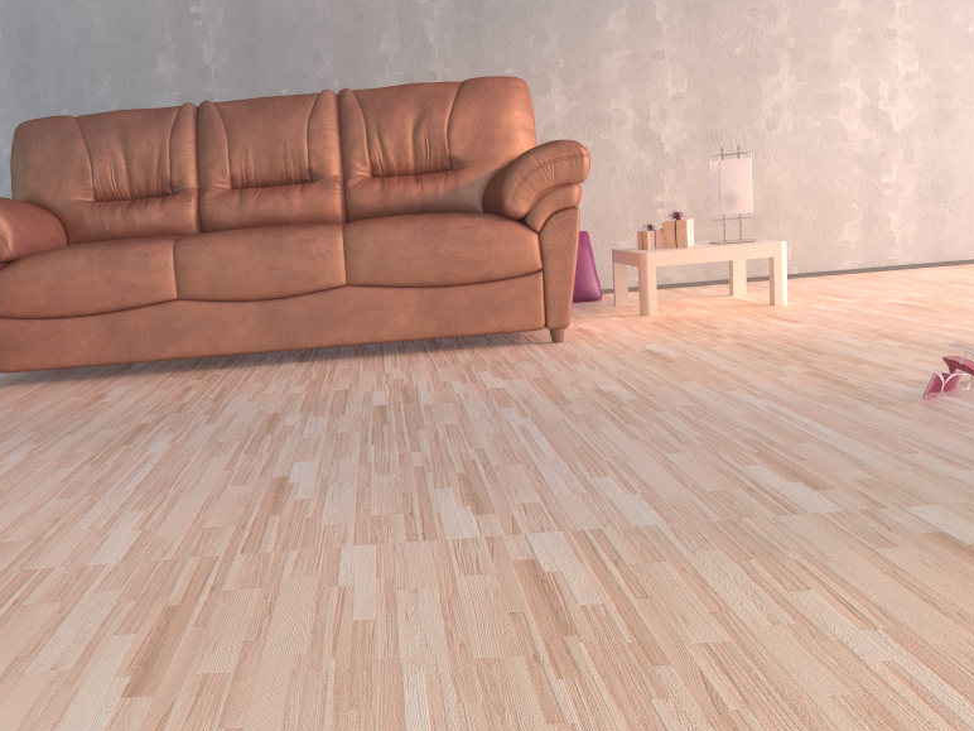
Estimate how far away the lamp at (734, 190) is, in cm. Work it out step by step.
Edge pixels: (738, 149), (743, 240)
Physical span: about 35.9 cm
Span in the image = sqrt((743 - 738)^2 + (240 - 149)^2) = 91 px
Focal length: about 1120 px
Distance = focal length * physical span / span in the image = 1120 * 35.9 / 91 = 441.8 cm
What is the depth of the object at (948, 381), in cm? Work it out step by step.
Edge pixels: (928, 382), (970, 386)
Physical span: about 8.7 cm
Span in the image = sqrt((970 - 928)^2 + (386 - 382)^2) = 42 px
Distance = focal length * physical span / span in the image = 1120 * 8.7 / 42 = 232.0 cm
